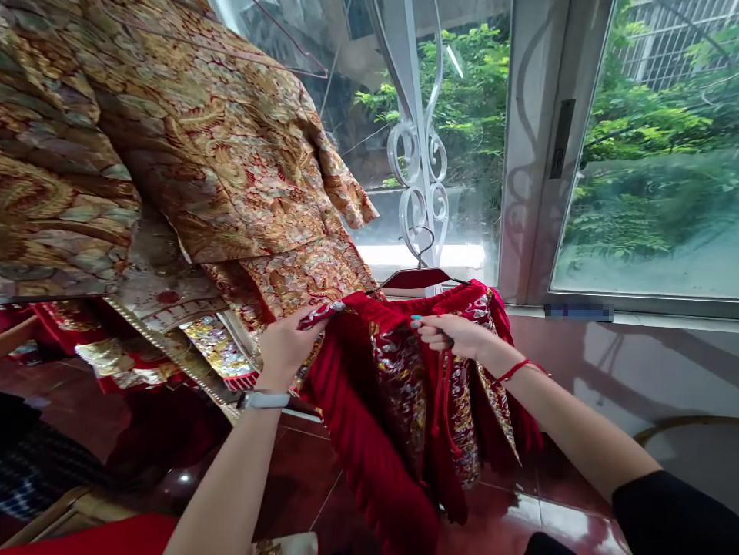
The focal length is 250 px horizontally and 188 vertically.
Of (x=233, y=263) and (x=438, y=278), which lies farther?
(x=233, y=263)

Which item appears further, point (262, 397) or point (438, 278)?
point (438, 278)

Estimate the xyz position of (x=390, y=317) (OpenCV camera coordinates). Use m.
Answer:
(0.034, 0.078, 0.369)

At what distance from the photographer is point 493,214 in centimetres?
62.2

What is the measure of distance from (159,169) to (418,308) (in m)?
0.455

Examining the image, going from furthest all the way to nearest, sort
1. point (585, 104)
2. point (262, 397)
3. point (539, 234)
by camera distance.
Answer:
point (539, 234) > point (585, 104) > point (262, 397)

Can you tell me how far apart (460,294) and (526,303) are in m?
0.463

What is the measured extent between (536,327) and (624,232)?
6.225 feet

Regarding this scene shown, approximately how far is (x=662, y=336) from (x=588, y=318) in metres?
0.207

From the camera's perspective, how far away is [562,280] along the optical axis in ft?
2.158

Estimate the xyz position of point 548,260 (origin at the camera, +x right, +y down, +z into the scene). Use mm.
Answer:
(511, -65, 620)

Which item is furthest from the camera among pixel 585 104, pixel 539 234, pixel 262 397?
pixel 539 234

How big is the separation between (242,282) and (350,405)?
342mm

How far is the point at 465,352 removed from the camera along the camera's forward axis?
298mm

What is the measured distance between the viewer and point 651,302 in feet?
1.873

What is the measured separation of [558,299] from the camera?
2.257ft

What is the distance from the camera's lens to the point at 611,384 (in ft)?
2.413

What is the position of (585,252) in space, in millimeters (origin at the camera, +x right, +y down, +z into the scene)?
(1672, -262, 1622)

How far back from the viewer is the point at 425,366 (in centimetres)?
41.5

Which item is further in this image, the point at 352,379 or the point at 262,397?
the point at 352,379

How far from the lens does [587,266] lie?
23.71 inches

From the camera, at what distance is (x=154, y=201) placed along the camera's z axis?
1.386ft

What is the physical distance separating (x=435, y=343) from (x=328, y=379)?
0.621ft
